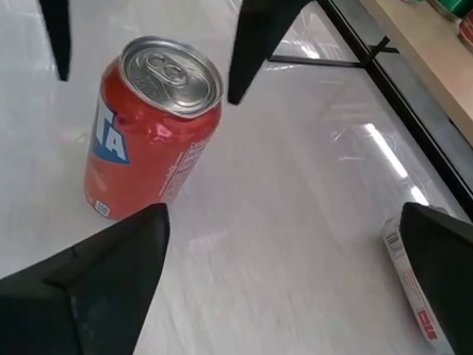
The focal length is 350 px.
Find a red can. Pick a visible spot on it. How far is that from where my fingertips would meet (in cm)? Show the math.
Where the fingertips would meet: at (290, 221), depth ≈ 10.9 cm
Red can: at (157, 119), depth ≈ 16.7 cm
Forward = object depth − fingertip depth = 16.7 − 10.9 = 5.8 cm
Right of the fingertips ≈ -5.9 cm
Down from the fingertips ≈ -3.9 cm
Distance = √(forward² + right² + down²) = √(5.8² + (-5.9)² + (-3.9)²) = 9.1 cm
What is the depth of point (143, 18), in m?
0.379
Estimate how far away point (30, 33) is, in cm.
30.0
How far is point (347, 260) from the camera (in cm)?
32.0
